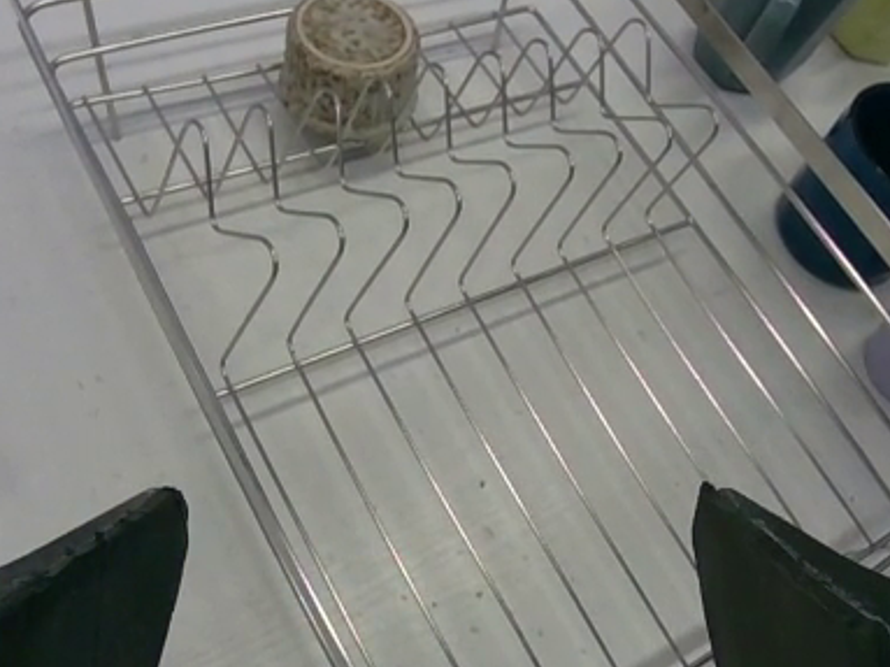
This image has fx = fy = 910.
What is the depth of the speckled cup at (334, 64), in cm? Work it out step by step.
Physical size ≈ 6.4 cm
Endpoints: (285, 59), (417, 73)
Size in pixels = √((417 - 285)² + (73 - 59)²) = 133 px
Depth = focal length × physical size / size in pixels = 910 × 6.4 / 133 = 43.8 cm
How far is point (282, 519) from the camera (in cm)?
39.3
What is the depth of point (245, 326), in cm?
42.7
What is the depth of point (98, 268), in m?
0.425
